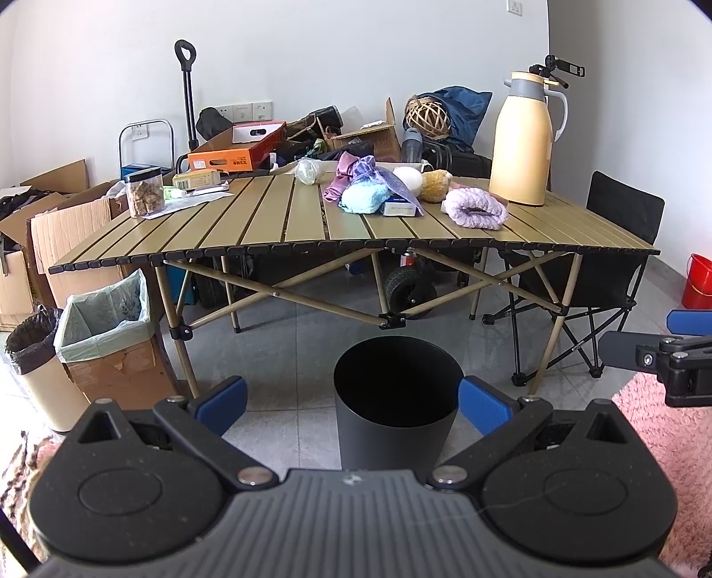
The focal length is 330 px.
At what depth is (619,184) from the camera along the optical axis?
727 millimetres

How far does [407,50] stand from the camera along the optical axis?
1.172m

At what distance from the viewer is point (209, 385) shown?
2.799ft

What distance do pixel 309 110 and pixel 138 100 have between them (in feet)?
2.711

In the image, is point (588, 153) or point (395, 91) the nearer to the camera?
point (395, 91)

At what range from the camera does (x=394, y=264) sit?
1.483 metres

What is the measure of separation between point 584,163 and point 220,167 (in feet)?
7.933

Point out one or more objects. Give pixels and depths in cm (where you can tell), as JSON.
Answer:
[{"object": "yellow jug", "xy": [525, 142], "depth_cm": 60.1}, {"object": "black bucket", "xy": [396, 400], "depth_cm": 68.8}, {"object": "cardboard box", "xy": [111, 329]}, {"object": "clear jar", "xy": [145, 194]}, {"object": "cream bin", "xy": [34, 356]}, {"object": "crumpled white wad", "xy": [308, 171], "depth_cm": 71.2}]

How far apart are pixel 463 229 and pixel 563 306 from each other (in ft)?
1.166

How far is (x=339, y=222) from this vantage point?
0.499 m

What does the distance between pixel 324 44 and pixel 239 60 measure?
375 millimetres

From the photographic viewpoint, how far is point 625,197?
2.310ft

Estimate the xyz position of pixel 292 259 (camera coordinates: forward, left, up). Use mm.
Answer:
(1565, 294, 182)

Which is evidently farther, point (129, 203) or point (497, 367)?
point (497, 367)

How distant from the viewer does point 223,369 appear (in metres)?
0.915

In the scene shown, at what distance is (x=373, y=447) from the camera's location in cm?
47.6

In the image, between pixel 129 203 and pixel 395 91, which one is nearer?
pixel 129 203

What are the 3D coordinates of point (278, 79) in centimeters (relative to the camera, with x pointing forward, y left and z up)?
(118.6, 32.6, 94.2)
